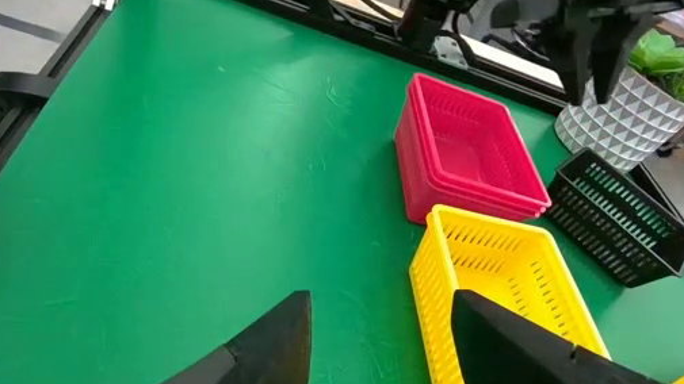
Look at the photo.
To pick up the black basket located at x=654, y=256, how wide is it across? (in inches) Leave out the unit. 6
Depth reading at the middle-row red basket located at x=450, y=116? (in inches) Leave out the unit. 18
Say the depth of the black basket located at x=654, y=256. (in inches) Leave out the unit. 16
